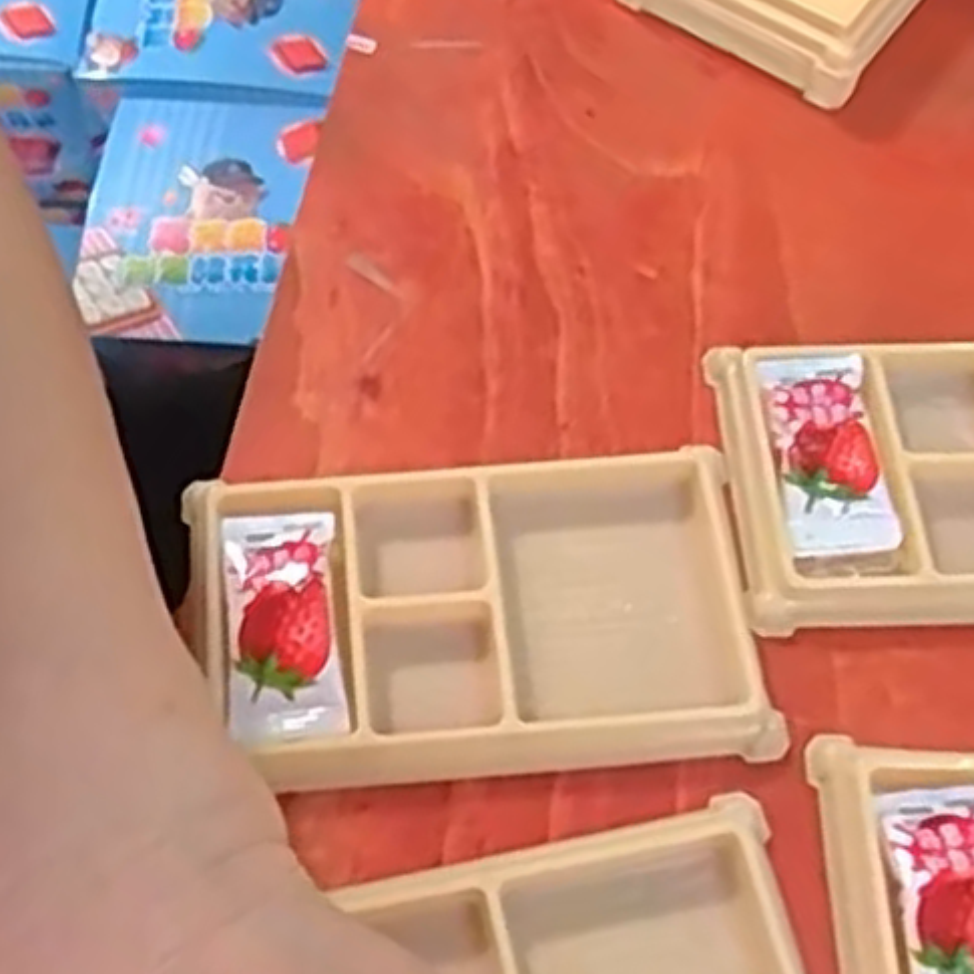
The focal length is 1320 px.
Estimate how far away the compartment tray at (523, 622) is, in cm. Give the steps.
Opposite edges: (188, 637), (745, 595)
Actual size: about 13.5 cm
Size in pixels = sqrt((745 - 188)^2 + (637 - 595)^2) = 559 px
Distance = focal length * actual size / size in pixels = 1320 * 13.5 / 559 = 31.9 cm
